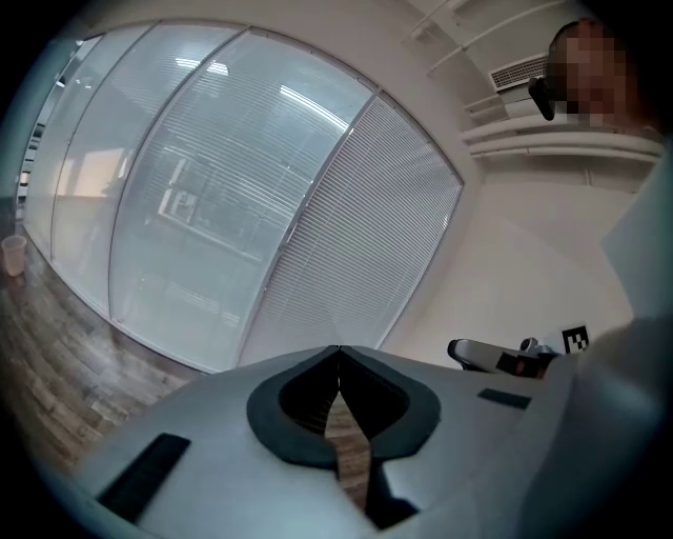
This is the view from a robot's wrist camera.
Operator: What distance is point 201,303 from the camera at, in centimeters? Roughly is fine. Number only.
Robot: 79
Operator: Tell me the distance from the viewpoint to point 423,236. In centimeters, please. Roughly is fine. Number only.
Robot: 122
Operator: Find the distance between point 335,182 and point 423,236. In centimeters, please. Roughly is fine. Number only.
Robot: 84
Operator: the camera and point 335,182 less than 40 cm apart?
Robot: nope
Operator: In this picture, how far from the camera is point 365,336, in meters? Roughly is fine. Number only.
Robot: 1.31
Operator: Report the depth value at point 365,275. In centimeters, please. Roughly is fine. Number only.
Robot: 113
